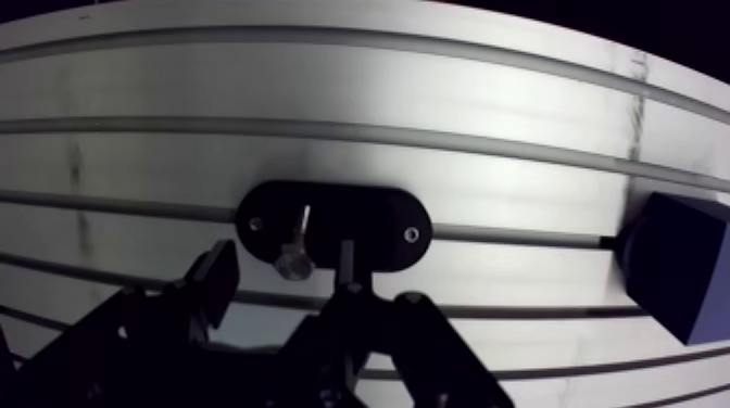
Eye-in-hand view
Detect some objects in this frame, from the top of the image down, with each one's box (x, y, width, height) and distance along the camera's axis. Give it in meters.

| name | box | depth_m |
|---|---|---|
| black oval mounting plate | [236, 181, 196, 91] | 0.216 |
| dark blue box | [616, 193, 114, 152] | 0.193 |
| metal bolt | [404, 227, 15, 16] | 0.221 |

